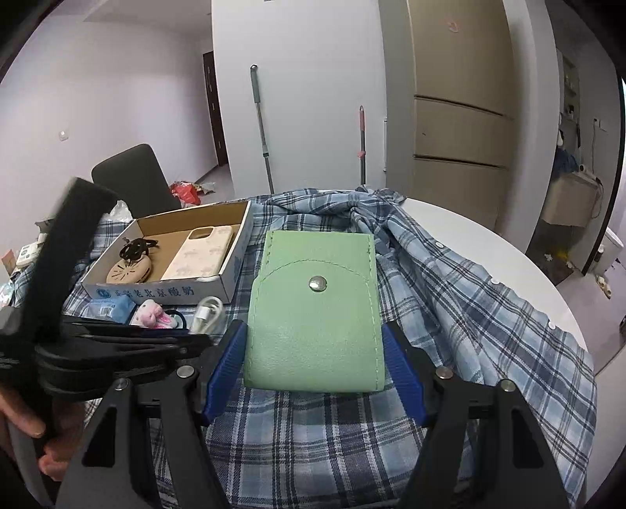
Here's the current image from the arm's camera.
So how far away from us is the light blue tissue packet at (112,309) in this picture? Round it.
0.20 metres
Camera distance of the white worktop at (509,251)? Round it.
0.29 metres
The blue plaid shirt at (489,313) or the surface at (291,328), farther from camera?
the blue plaid shirt at (489,313)
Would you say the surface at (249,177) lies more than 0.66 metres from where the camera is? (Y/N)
Y
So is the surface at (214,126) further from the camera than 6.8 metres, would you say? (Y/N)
N
